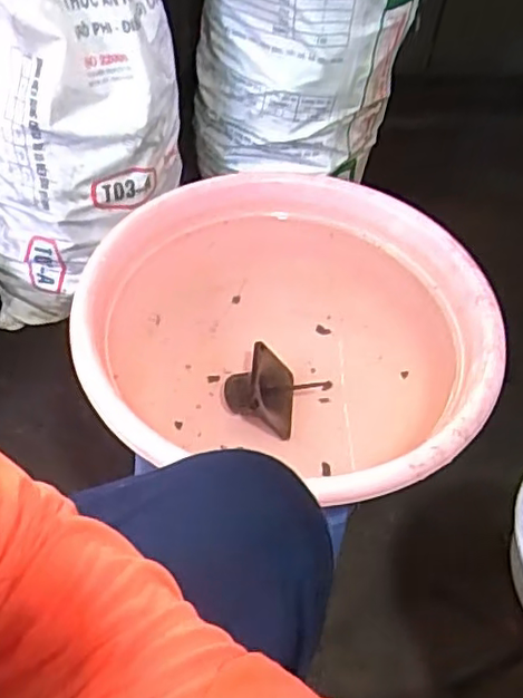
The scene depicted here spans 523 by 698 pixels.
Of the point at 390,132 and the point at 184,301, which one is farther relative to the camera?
the point at 390,132

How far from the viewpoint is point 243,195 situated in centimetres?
83.6

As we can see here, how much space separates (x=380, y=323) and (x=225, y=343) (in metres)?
0.185

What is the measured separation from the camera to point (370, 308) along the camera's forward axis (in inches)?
32.36

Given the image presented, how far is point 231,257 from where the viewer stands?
836 millimetres

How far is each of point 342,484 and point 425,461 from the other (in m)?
0.078

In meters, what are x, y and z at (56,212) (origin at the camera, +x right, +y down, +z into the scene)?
(-0.366, -0.243, 1.230)

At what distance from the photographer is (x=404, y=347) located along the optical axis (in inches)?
31.44

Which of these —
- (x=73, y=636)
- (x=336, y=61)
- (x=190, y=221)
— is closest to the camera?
(x=73, y=636)

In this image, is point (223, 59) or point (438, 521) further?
point (223, 59)

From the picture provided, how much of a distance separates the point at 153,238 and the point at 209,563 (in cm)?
46.8

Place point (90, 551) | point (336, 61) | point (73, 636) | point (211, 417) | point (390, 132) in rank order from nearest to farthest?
point (73, 636) → point (90, 551) → point (211, 417) → point (336, 61) → point (390, 132)

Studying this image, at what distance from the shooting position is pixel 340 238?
2.786 feet

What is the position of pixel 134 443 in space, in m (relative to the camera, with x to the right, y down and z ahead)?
(-0.112, 0.083, 0.597)

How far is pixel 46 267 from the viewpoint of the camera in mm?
1305

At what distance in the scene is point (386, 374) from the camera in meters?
0.800

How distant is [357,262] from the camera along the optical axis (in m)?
0.841

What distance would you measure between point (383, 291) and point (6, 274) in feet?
2.714

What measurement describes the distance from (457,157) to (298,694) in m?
1.707

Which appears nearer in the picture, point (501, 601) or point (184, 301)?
point (184, 301)

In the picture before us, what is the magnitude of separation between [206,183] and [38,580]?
61.3cm

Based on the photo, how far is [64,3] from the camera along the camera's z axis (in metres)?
1.074

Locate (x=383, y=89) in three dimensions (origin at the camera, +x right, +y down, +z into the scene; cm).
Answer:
(24.2, -51.7, 142.7)
